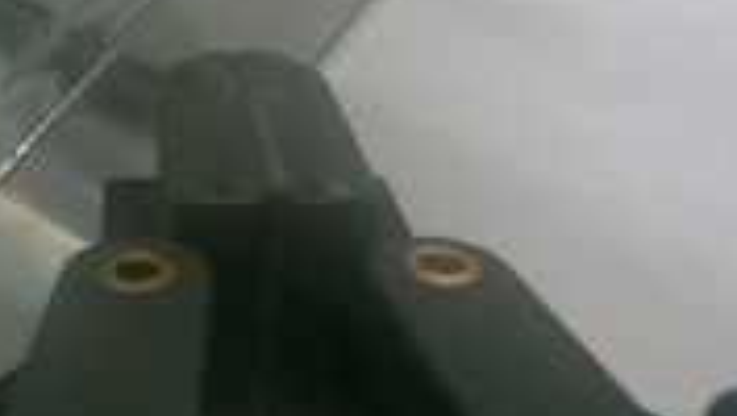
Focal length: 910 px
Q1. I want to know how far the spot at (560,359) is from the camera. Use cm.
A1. 6.6 cm

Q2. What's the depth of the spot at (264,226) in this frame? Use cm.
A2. 7.7 cm

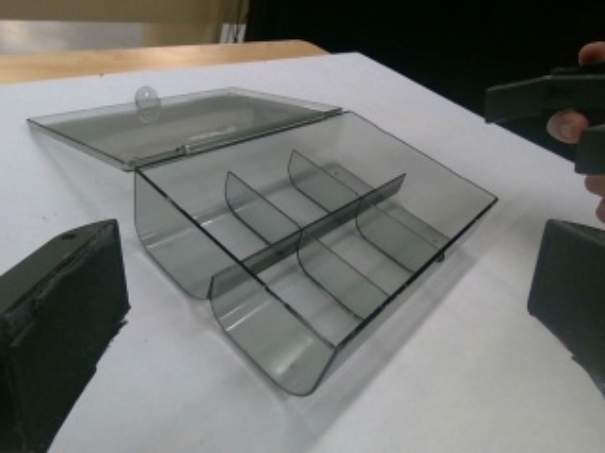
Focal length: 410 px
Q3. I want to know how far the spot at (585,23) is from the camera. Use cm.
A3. 79.6 cm

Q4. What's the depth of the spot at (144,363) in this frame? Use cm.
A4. 16.3 cm

